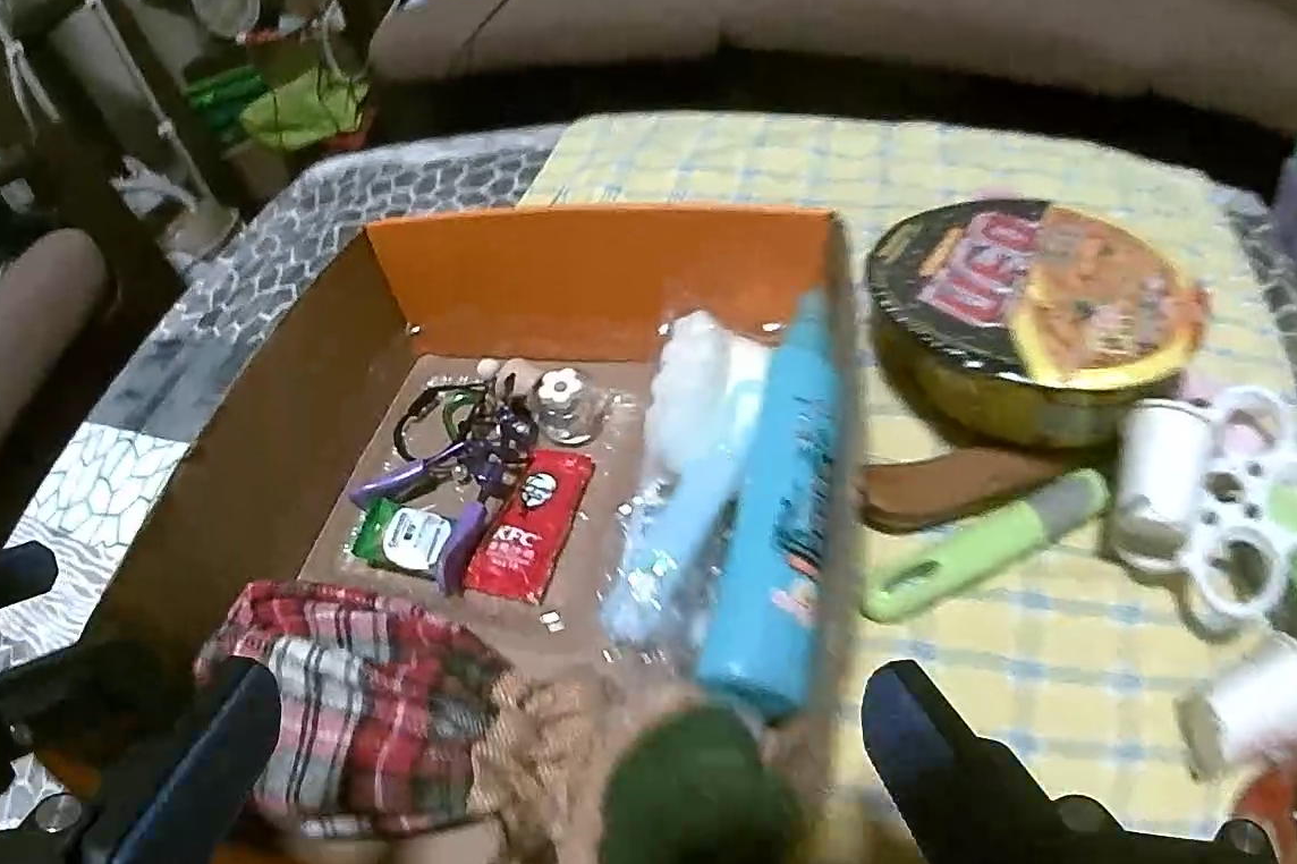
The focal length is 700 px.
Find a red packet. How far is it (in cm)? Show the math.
Pixel: (518, 553)
Edges: (501, 511), (566, 539)
Span in the image = sqrt((566 - 501)**2 + (539 - 511)**2) = 71 px
Real span ~ 3.2 cm
Distance = focal length * real span / span in the image = 700 * 3.2 / 71 = 31.5 cm
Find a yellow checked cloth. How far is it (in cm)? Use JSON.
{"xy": [1067, 661], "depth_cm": 21.3}
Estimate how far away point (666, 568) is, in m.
0.228
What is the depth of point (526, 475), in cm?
32.1
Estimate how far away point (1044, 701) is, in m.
0.209
